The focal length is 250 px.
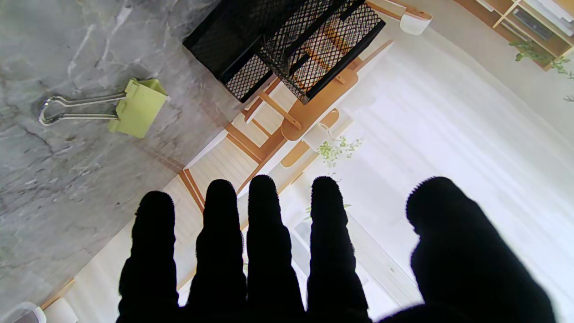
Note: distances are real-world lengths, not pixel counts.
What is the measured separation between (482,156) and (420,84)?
16.1 cm

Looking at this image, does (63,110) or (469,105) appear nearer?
(63,110)

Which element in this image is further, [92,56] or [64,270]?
[64,270]

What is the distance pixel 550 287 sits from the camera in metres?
0.387

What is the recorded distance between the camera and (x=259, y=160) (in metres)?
0.495

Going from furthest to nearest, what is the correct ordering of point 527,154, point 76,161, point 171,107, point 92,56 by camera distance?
point 527,154
point 171,107
point 76,161
point 92,56

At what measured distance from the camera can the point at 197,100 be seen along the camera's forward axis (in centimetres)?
30.2

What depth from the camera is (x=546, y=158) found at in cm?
41.6

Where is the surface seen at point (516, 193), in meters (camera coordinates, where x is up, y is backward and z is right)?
(-0.053, -0.414, 0.377)

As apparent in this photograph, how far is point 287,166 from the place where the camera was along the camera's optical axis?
0.481 m

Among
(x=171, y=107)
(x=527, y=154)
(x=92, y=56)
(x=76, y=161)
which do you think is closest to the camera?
(x=92, y=56)

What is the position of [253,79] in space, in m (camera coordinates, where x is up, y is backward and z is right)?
(0.096, -0.291, -0.040)

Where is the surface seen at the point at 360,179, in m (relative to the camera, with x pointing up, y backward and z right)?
(-0.033, -0.448, 0.130)

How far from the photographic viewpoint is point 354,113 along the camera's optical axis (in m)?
0.462

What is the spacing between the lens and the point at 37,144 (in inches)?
6.32

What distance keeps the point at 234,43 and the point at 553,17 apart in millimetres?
582

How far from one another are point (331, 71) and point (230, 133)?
1.014 ft

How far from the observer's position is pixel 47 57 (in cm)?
12.2

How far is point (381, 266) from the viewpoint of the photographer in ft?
1.402

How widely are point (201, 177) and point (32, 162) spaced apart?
1.137 feet

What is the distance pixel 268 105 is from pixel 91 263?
0.497m

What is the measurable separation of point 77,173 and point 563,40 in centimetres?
74.3

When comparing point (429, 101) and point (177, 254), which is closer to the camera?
point (429, 101)
